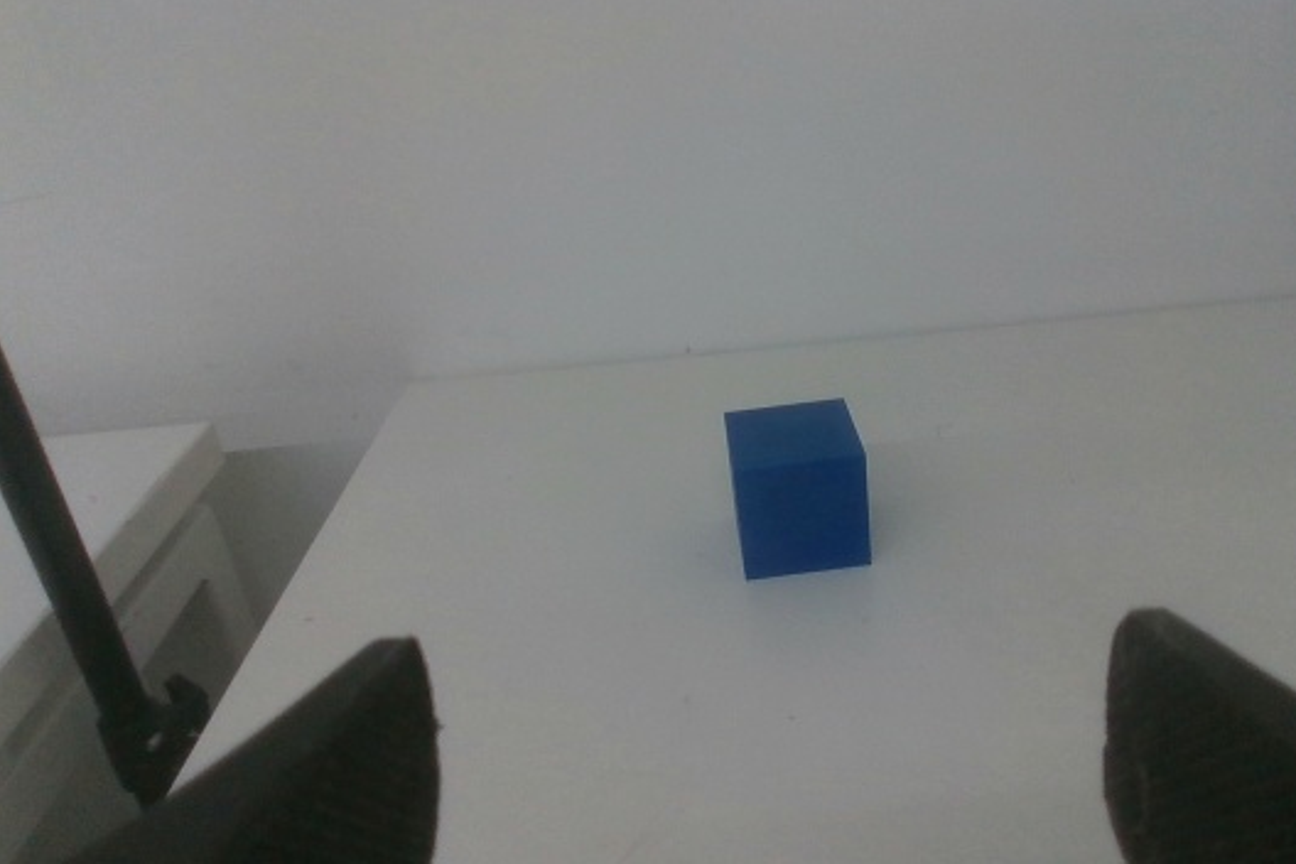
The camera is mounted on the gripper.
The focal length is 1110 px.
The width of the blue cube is 2 inches.
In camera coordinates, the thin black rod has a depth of 16 inches.
